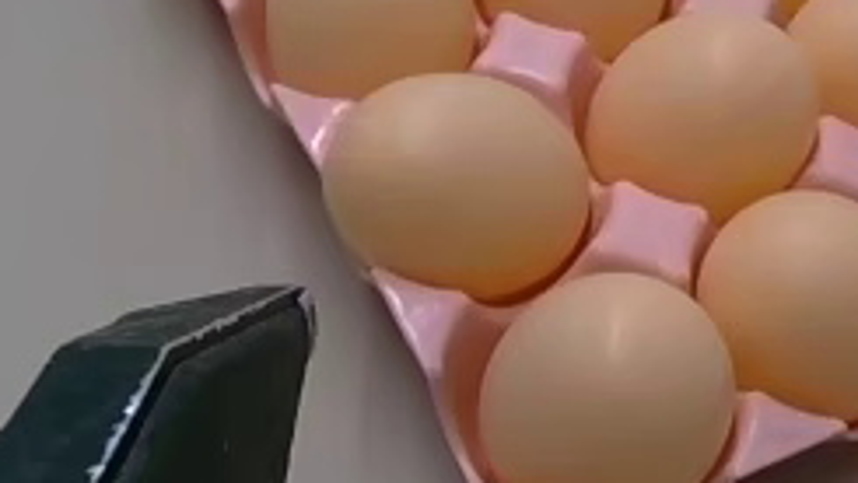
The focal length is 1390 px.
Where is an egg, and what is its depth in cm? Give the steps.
Position in the image: (607, 390)
Opposite edges: (492, 361), (725, 438)
Span in the image = √((725 − 492)² + (438 − 361)²) = 245 px
Actual span ≈ 3.9 cm
Distance = focal length × actual span / span in the image = 1390 × 3.9 / 245 = 22.1 cm
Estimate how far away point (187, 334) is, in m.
0.081
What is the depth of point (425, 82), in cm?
24.4
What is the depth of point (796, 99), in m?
0.258
